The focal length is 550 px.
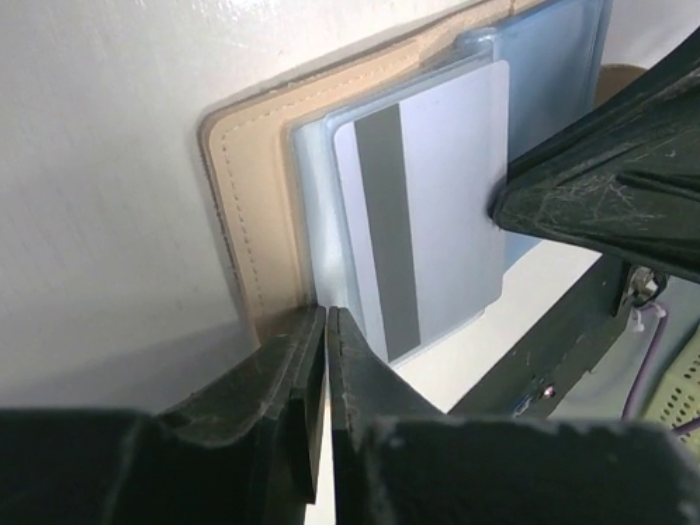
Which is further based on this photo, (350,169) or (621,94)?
(621,94)

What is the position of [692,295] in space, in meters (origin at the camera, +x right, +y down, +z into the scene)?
(0.379, 0.037, 0.612)

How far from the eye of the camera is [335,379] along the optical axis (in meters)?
0.092

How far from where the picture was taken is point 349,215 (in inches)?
5.43

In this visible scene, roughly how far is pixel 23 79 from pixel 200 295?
0.057m

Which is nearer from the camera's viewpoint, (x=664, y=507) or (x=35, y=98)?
(x=664, y=507)

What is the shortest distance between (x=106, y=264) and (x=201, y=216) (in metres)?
0.021

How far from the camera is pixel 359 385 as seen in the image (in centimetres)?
8.8

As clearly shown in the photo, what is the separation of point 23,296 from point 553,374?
0.326 m

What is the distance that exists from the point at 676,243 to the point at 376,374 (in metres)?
0.117

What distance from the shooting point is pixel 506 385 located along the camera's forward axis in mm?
308

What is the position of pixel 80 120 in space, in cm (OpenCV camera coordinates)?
(-4.5, -2.4, 8.9)

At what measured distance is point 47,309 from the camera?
9.9 cm

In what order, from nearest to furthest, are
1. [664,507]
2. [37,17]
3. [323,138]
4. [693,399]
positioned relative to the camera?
[664,507] < [37,17] < [323,138] < [693,399]

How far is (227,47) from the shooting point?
102mm

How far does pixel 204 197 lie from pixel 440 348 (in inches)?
5.55

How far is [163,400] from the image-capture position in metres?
0.130

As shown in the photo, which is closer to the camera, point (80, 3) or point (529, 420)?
point (529, 420)

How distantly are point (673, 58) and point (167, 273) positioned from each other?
15.0cm

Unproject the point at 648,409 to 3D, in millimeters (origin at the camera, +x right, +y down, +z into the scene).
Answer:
(388, 191, 719)

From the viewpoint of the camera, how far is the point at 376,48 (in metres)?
0.129

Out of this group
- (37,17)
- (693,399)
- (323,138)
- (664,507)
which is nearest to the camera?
(664,507)

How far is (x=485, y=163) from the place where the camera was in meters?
0.160
